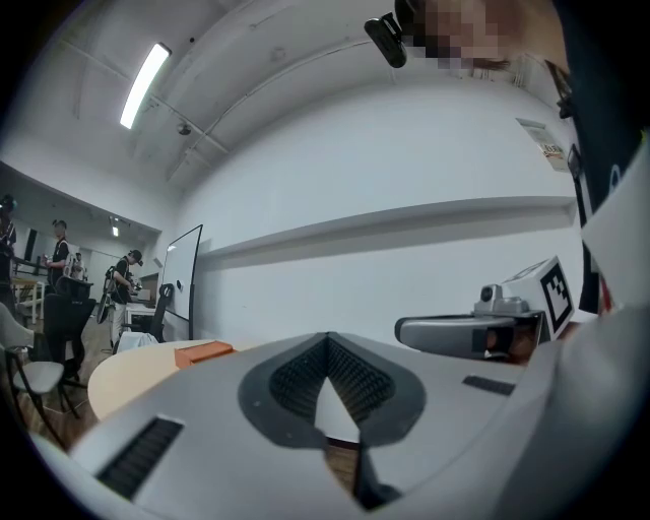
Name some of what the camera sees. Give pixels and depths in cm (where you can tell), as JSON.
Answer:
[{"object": "box", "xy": [202, 351], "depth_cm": 53.2}, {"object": "table", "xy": [126, 376]}]

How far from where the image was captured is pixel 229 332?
1.194 metres

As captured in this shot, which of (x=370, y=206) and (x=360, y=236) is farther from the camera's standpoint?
(x=360, y=236)

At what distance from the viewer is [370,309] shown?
31.38 inches

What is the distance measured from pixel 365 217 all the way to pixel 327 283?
0.446m

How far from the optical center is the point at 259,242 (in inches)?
44.64

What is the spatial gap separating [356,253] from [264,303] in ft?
2.532

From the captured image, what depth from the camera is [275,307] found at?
1.044m

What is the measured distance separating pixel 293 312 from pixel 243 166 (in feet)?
5.436

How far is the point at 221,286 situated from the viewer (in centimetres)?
135.7

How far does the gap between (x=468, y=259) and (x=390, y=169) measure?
26.04 inches

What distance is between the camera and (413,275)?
74.3 cm

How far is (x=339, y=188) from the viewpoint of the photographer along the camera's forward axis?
0.869 m

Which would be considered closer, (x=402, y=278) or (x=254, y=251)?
(x=402, y=278)

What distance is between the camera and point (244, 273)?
1.254 meters

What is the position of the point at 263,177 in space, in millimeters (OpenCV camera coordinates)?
(-553, -736, 1217)

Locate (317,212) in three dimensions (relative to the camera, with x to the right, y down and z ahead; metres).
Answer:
(-0.049, -0.279, 0.888)

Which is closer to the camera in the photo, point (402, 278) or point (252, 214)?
point (402, 278)
